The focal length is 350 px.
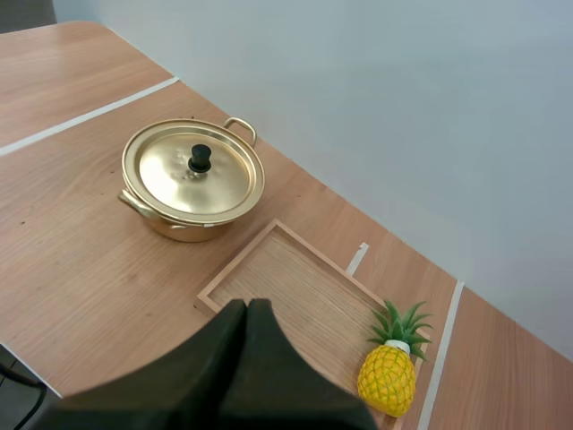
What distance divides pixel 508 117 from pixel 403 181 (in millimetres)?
158

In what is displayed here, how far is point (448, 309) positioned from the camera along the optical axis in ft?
1.711

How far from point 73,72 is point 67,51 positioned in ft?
0.189

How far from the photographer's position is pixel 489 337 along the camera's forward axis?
20.25 inches

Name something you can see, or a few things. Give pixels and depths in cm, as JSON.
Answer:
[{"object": "black knob", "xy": [199, 159], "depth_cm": 40.4}]

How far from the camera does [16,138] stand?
448 mm

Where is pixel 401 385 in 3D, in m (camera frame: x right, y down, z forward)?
(0.115, 0.171, 0.352)

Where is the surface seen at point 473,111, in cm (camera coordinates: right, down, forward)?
(22.3, -13.0, 41.7)

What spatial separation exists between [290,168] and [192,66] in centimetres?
25.2

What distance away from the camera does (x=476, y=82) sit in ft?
1.304

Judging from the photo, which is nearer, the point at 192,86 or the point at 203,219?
the point at 203,219

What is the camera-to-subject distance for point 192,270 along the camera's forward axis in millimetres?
422

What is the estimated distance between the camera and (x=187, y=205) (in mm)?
390

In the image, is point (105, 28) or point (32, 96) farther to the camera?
point (105, 28)

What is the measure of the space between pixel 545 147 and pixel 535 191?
0.195 ft

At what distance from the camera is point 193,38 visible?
569 mm

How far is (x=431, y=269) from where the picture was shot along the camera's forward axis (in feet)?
1.839

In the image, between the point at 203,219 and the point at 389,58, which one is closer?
the point at 203,219
